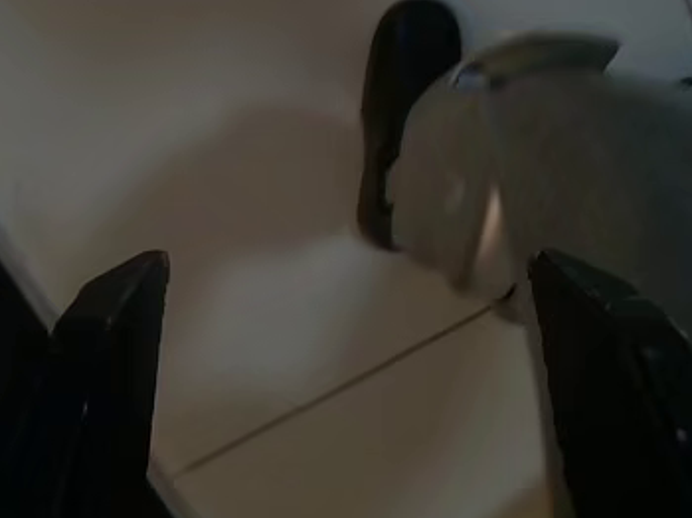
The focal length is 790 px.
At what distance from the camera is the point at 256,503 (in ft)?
2.344

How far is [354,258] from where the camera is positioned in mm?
644

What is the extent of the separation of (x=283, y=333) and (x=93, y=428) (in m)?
0.583

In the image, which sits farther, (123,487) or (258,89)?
(258,89)

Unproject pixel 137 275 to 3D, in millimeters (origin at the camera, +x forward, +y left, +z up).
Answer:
(103, 28, -2)

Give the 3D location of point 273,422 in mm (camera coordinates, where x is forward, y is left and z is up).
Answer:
(690, 63, -140)

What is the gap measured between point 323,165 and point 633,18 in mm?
262

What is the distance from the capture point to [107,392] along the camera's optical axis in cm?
8.5

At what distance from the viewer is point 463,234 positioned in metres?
0.256

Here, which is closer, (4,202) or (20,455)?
(20,455)

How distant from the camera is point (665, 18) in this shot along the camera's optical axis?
60.5 centimetres

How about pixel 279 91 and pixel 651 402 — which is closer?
pixel 651 402

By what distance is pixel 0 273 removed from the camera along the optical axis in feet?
1.976

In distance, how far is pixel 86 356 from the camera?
0.083m

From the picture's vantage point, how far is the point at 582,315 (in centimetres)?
9.9

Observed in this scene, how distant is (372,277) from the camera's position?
2.136 ft

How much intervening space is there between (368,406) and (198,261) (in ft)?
0.623

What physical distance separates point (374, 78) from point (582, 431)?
0.501m

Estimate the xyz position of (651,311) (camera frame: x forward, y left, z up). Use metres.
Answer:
(0.093, -0.035, -0.006)

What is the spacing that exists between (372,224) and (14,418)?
1.798 feet
